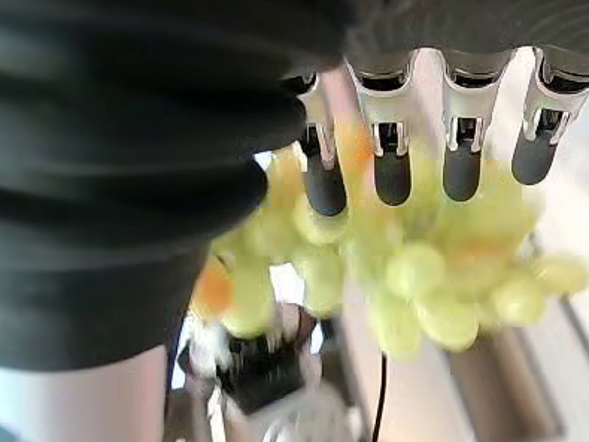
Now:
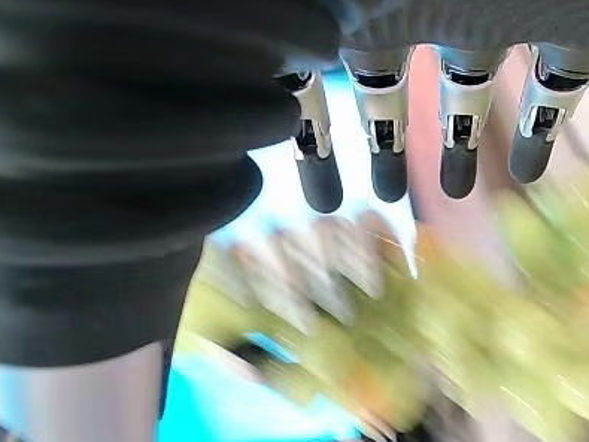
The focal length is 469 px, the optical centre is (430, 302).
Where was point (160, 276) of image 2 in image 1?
on the gripper
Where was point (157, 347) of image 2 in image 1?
on the gripper
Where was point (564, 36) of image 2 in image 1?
on the gripper
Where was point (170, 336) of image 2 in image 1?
on the gripper
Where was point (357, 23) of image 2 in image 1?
on the gripper
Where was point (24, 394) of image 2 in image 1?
on the gripper
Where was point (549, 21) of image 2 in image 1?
on the gripper
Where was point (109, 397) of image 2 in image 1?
on the gripper
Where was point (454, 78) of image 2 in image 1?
on the gripper
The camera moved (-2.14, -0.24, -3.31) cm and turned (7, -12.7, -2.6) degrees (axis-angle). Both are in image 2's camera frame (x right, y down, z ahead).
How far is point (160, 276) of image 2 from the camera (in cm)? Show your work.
Same point in image 1: it moves with the camera, so can't triangulate
Depth ≈ 5.7 cm
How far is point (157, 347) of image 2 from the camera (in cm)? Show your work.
Same point in image 1: it moves with the camera, so can't triangulate
Depth ≈ 6.2 cm
